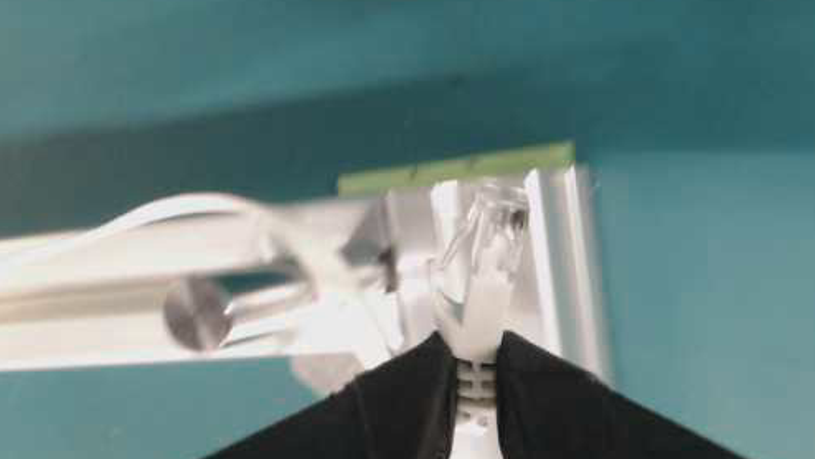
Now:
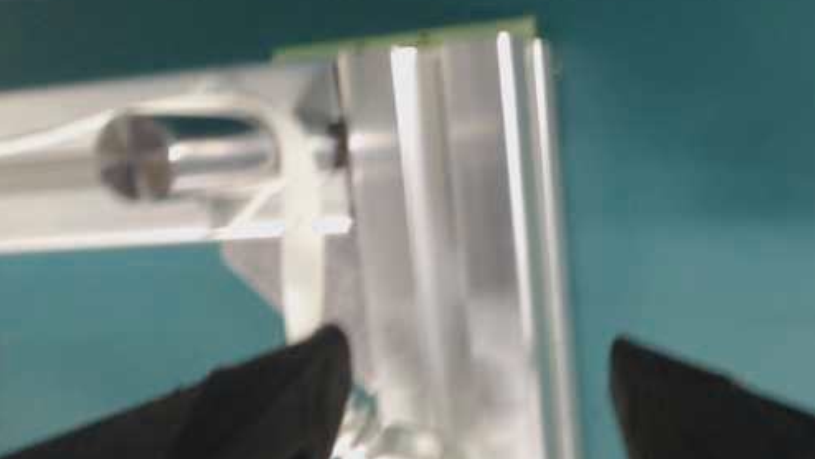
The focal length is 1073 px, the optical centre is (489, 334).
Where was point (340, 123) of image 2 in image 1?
[389, 252]
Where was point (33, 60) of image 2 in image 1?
[137, 194]
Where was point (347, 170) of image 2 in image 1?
[397, 293]
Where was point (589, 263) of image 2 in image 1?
[632, 362]
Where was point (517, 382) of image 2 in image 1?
out of view
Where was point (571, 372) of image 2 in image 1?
out of view
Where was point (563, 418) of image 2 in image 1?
out of view
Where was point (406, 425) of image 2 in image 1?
moved
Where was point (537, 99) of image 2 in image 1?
[569, 217]
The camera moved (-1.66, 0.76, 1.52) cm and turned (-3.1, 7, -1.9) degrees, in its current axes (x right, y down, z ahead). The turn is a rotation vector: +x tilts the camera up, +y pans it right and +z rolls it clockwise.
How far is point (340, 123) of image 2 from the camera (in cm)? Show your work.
In image 1: (389, 252)
Lens distortion: small
Without the rotation = (389, 252) rotated by (3.1, -7, 1.9) degrees = (257, 186)
Parallax in x = 257 − 340 = -83 px
Pixels from centre = 257 − 489 = -232 px
Depth = (focal length × move right − pixels from centre × move ahead) ÷ parallax = (1073 × (-1.66) − (-232) × 1.52) ÷ (-83) = (-1781.18 − (-352.64)) ÷ (-83) = -1428.54 ÷ (-83) = 17.2 cm
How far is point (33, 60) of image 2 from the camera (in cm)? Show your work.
In image 1: (137, 194)
Lens distortion: small
Without the rotation = (137, 194) rotated by (3.1, -7, 1.9) degrees = (-13, 111)
Parallax in y = 111 − 60 = 51 px
Pixels from centre = 111 − 334 = -223 px
Depth = (focal length × move down − pixels from centre × move ahead) ÷ parallax = (1073 × 0.76 − (-223) × 1.52) ÷ 51 = (815.48 − (-338.96)) ÷ 51 = 1154.44 ÷ 51 = 22.6 cm
